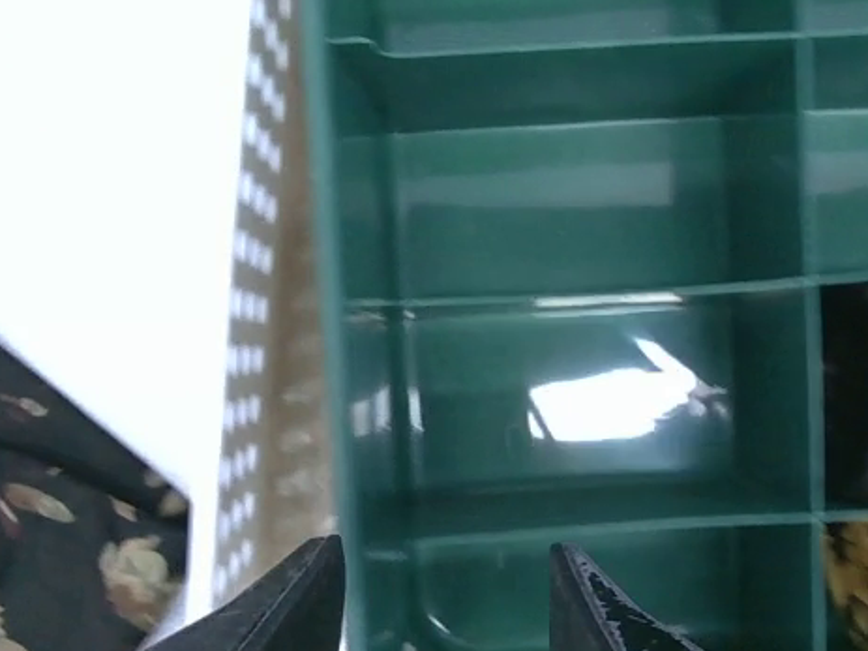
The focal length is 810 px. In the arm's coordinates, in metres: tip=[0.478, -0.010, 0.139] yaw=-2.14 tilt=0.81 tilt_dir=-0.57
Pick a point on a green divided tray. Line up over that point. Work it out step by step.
Green divided tray: at (580, 209)
Going straight down, the gripper lands at: (460, 484)
Offset right in the image ≈ 0.039 m
Offset up in the image ≈ 0.089 m
Image right, in the arm's axes = (cos(yaw), sin(yaw)) = (cos(-2.14), sin(-2.14)) = (-0.539, -0.842)
Image up, in the arm's axes = (-sin(yaw), cos(yaw)) = (0.842, -0.539)
Move = offset right × image right + offset up × image up = 0.039 × (-0.539, -0.842) + 0.089 × (0.842, -0.539) = (0.054, -0.081) m
Goal = tip + move = (0.478, -0.010) + (0.054, -0.081) = (0.532, -0.091) m
Length of the move = √(0.054² + (-0.081)²) = 0.097 m
Lined up to begin with (within 0.02 m)? 0.097 ≥ 0.02, so no
